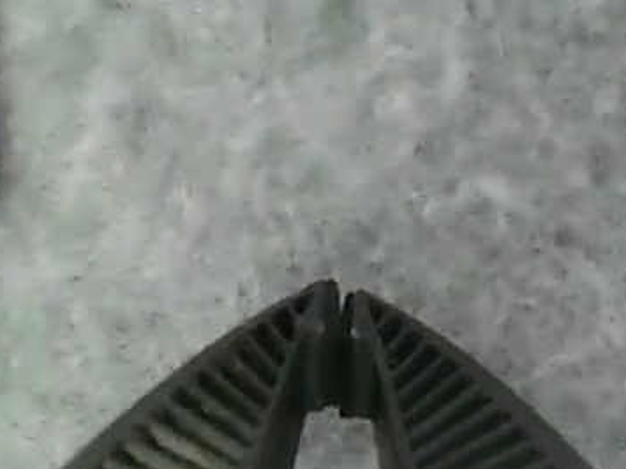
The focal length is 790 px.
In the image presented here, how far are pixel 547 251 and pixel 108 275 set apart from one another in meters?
0.076

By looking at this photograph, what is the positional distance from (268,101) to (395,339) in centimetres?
5.1

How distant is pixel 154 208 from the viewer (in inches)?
5.53

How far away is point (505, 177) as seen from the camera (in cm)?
13.9

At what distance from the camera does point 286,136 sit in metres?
0.140

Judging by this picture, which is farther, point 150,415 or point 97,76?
point 97,76

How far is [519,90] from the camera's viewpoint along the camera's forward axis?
14.0 centimetres

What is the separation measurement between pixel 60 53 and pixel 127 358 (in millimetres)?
54

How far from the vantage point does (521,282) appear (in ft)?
0.456

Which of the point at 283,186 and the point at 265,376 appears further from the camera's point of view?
the point at 283,186

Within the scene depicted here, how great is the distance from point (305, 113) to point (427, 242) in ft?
0.103

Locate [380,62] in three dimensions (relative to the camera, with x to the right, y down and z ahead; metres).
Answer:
(0.012, -0.031, 0.141)

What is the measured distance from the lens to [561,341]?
139 millimetres

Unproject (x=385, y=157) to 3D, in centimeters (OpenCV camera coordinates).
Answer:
(1.3, -1.4, 14.0)

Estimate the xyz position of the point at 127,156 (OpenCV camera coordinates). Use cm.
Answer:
(-3.2, -1.4, 14.1)

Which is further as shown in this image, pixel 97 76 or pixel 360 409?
pixel 97 76

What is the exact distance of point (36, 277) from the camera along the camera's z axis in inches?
5.54

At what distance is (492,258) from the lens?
13.9cm

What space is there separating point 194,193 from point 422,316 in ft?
0.148

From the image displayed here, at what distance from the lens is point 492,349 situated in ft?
0.455

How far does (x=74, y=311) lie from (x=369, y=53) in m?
0.067
